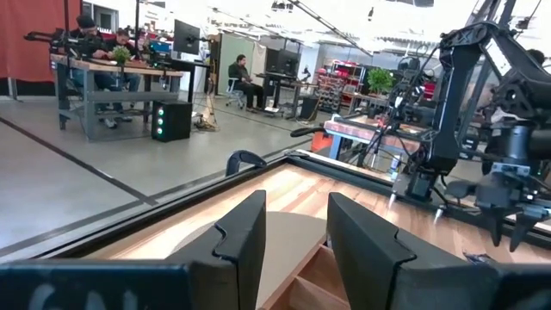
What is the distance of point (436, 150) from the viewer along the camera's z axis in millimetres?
647

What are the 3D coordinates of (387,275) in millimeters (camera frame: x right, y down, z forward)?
(25, 27, 64)

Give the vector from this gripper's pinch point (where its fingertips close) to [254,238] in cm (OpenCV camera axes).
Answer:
(-1.6, 0.2, -3.6)

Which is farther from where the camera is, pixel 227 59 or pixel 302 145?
pixel 227 59

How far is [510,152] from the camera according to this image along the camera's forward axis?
44.7 cm

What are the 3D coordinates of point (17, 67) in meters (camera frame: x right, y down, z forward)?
(-2.951, -1.021, 3.134)

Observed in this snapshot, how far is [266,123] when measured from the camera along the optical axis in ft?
17.308

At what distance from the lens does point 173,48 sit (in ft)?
11.012

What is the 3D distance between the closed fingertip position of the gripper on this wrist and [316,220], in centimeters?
44.0

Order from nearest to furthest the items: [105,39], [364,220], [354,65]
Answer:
[364,220], [105,39], [354,65]

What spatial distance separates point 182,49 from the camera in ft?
11.403

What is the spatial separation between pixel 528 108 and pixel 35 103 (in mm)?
5556

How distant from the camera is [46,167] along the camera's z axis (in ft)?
7.947

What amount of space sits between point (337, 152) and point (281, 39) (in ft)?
12.827

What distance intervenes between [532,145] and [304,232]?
1.256ft

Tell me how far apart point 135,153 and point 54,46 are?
1.457 metres

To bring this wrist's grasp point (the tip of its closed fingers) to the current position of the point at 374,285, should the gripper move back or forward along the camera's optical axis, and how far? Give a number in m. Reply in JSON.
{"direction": "back", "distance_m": 0.039}

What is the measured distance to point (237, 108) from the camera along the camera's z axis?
571.9 centimetres

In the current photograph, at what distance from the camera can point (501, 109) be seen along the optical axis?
46.6 cm

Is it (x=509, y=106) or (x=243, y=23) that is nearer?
(x=509, y=106)

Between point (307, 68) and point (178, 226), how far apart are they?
5217mm

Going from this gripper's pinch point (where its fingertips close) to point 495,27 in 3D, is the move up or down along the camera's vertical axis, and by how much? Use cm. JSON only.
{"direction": "up", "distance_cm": 27.3}

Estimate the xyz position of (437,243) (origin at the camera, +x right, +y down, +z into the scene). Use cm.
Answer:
(31.6, 16.9, 54.5)

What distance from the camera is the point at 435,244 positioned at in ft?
1.771

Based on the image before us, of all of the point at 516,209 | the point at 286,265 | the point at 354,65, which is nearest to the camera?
the point at 286,265

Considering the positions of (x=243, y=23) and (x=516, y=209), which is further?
(x=243, y=23)

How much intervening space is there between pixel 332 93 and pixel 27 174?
430.2 centimetres
